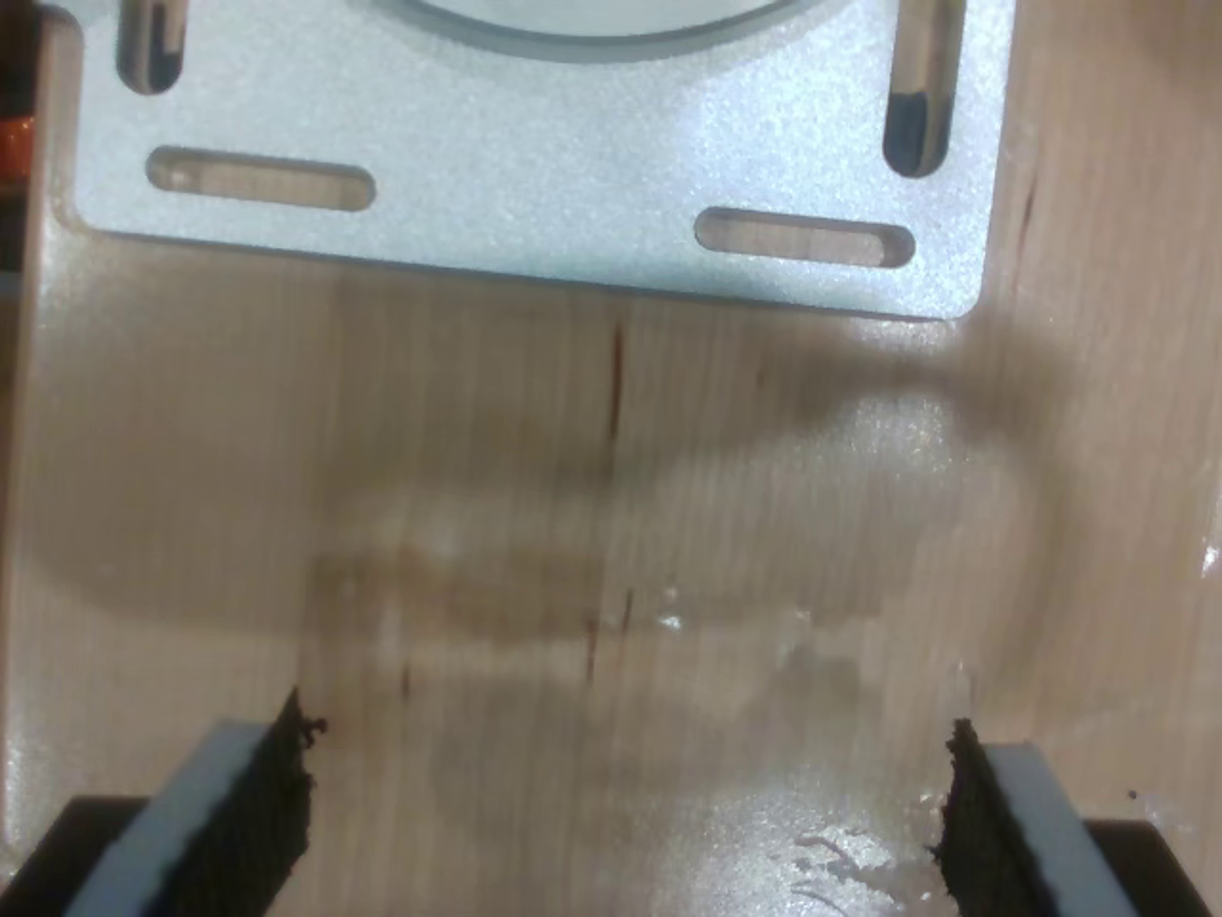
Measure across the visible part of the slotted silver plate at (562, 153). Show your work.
Actual size: about 12.9 cm
Edge pixels: (79, 158), (997, 158)
Size in pixels = 997 - 79 = 918 px
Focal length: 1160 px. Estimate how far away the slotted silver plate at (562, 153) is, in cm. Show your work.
Depth = focal length * actual size / size in pixels = 1160 * 12.9 / 918 = 16.3 cm
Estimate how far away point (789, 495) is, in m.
0.17
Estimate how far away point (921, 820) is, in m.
0.18
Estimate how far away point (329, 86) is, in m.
0.16
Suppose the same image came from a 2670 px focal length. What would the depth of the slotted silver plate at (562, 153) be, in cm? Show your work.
Depth = focal length * actual size / size in pixels = 2670 * 12.9 / 918 = 37.5 cm
